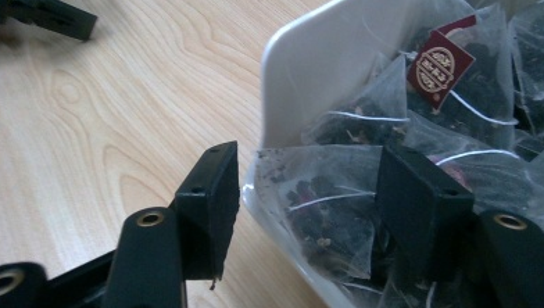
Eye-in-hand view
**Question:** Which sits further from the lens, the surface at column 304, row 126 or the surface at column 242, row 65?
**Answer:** The surface at column 242, row 65.

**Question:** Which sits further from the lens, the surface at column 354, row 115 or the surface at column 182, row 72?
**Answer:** The surface at column 182, row 72.

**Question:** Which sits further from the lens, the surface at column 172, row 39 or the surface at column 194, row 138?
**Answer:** The surface at column 172, row 39.

